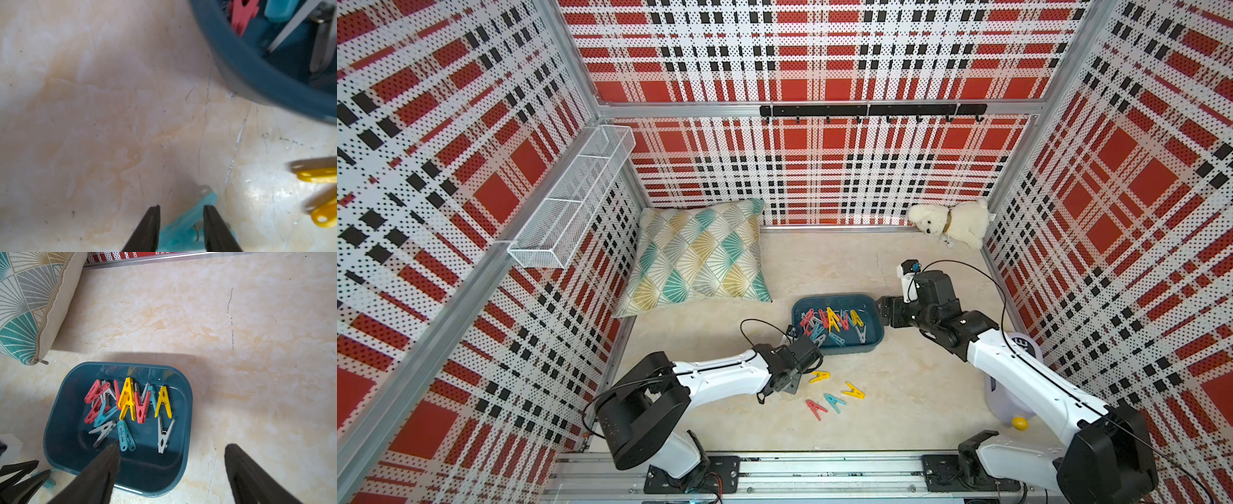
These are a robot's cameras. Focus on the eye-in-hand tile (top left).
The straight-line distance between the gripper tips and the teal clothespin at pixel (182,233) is 2.6 cm.
